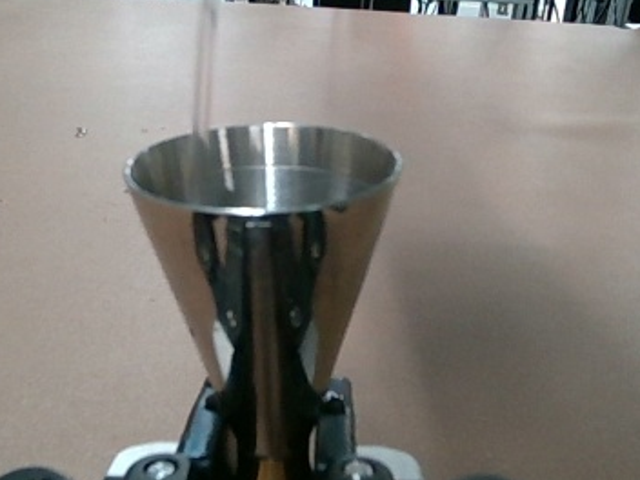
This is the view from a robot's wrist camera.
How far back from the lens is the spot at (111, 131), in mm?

About 532mm

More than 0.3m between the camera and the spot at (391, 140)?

Yes

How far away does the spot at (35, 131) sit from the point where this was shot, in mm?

About 521mm

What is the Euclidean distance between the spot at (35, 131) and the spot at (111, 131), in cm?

About 5.5cm

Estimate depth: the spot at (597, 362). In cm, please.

About 31.9cm

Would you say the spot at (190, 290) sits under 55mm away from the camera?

No

